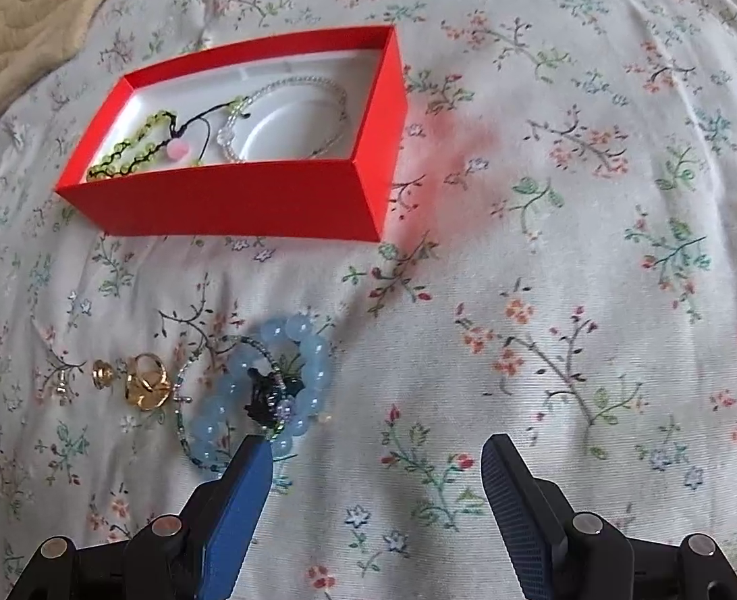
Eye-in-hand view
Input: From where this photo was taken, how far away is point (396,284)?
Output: 17.2 centimetres
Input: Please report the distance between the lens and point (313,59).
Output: 18.7 centimetres
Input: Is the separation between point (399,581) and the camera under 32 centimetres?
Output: yes
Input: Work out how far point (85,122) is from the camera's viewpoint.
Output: 28.4 centimetres
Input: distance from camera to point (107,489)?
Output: 16.8 centimetres
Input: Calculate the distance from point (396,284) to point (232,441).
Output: 9.8 centimetres
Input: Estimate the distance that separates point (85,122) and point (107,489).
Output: 30.7 centimetres
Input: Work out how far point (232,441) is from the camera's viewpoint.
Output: 16.6 centimetres
